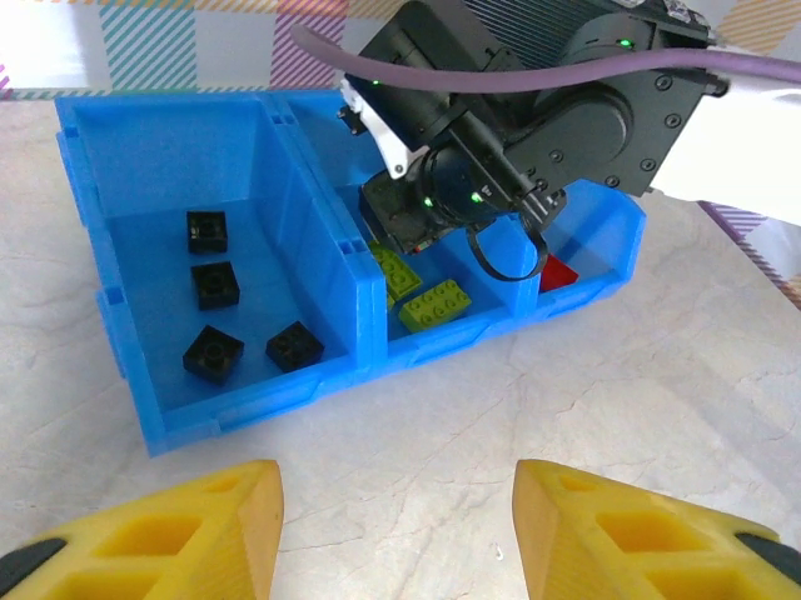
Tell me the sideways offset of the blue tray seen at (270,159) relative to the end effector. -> 0.100 m to the left or so.
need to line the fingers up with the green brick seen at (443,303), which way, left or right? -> Going by the photo, right.
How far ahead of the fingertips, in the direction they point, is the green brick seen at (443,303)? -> Something like 0.337 m.
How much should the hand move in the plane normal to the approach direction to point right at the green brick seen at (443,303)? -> It's 0.046 m to the right and 0.127 m down.
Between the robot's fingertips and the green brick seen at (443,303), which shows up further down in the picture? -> The robot's fingertips are further down in the picture.
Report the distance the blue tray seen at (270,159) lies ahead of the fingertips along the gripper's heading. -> 0.342 m.
